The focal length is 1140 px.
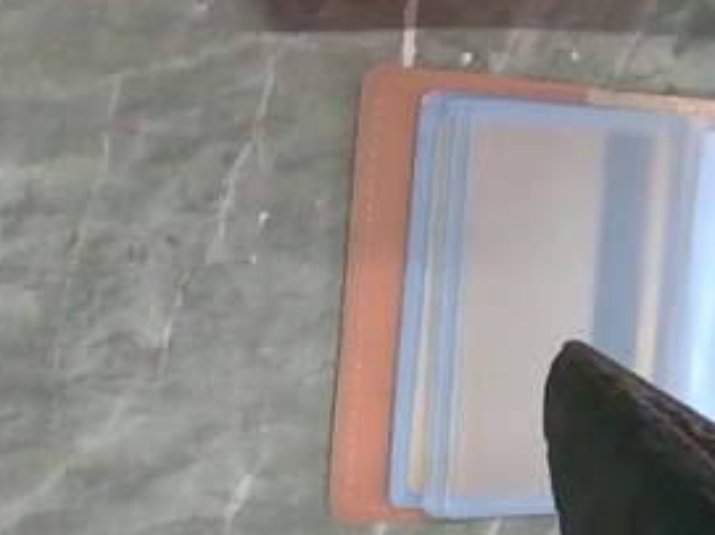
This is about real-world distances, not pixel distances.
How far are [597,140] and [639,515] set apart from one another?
16.9cm

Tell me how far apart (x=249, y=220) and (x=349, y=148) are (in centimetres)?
2.8

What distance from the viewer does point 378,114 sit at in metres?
0.26

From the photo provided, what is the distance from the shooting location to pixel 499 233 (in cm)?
26.3

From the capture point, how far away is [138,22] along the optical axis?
0.24 metres

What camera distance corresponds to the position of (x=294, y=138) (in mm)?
253

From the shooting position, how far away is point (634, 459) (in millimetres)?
114

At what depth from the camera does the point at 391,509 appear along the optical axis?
26.8cm

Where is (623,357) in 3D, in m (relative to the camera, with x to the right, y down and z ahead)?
(0.064, 0.022, 0.282)

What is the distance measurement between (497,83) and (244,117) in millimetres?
61

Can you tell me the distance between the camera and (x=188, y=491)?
0.25 meters

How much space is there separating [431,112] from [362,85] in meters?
0.02

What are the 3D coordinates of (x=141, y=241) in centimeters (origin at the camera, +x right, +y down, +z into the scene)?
(-4.7, -0.6, 24.3)

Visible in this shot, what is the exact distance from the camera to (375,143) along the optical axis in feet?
0.84

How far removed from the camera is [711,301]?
286mm

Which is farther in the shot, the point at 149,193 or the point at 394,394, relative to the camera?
the point at 394,394

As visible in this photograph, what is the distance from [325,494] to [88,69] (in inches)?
4.34

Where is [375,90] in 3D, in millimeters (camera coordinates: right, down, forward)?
(4, -40, 254)
